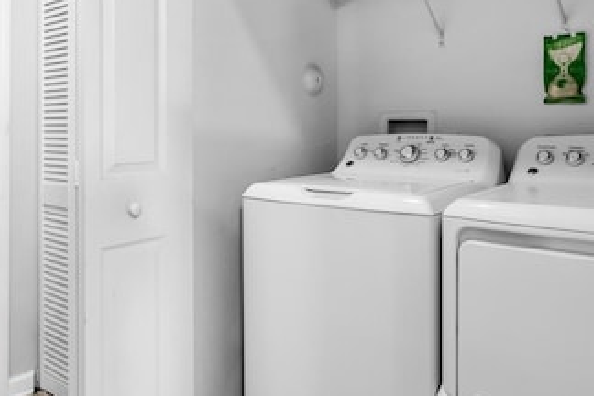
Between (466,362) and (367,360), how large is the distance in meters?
0.29

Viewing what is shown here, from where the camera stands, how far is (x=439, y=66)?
222 cm

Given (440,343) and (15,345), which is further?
(15,345)

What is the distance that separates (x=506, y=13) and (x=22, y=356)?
2.40 m

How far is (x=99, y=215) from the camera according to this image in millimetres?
1527

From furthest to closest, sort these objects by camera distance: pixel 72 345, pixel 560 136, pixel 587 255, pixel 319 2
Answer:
1. pixel 319 2
2. pixel 560 136
3. pixel 72 345
4. pixel 587 255

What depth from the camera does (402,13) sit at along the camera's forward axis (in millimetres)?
2279

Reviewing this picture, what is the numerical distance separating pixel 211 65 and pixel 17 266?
1233mm

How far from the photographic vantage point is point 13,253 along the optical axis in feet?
7.87

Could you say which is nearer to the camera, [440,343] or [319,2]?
[440,343]

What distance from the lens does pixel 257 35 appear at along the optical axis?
6.94ft

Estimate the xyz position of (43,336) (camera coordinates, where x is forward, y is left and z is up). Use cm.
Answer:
(252, 109, -59)

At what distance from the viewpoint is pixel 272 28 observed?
2.17m

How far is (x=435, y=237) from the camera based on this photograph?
149 cm

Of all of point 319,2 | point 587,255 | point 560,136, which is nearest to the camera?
point 587,255

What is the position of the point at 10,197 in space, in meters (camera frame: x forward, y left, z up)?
(2.36, 1.18, 0.01)

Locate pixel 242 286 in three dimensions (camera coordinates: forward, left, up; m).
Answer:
(2.11, 0.20, -0.32)

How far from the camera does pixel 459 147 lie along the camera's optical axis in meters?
1.94

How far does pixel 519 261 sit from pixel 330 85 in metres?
1.37

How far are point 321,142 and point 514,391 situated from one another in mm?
1341

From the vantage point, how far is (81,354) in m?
1.52

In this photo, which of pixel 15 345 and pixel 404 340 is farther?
pixel 15 345

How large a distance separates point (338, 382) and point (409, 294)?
0.38 metres
